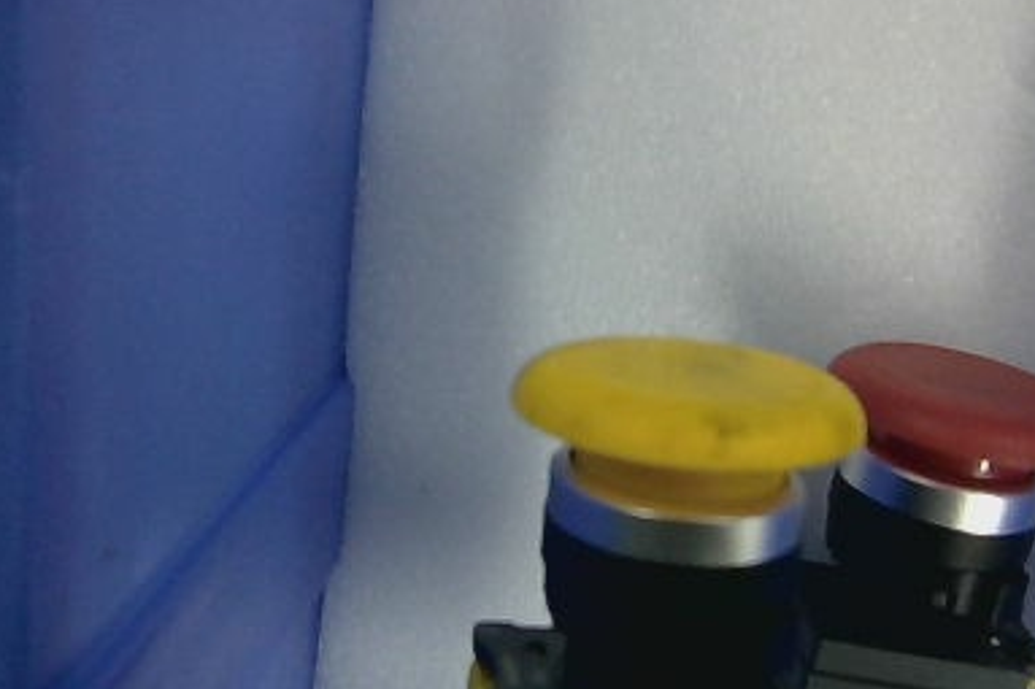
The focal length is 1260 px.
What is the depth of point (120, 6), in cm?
10.5
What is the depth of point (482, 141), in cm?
19.7
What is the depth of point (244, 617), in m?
0.164
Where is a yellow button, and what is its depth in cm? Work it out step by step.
Location: (639, 401)
Endpoints: (514, 394), (863, 434)
Size in the image = sqrt((863 - 514)^2 + (434 - 394)^2) = 351 px
Actual size ≈ 4.2 cm
Depth = focal length * actual size / size in the image = 1260 * 4.2 / 351 = 15.1 cm
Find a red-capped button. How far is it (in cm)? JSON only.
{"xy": [963, 420], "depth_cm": 17.2}
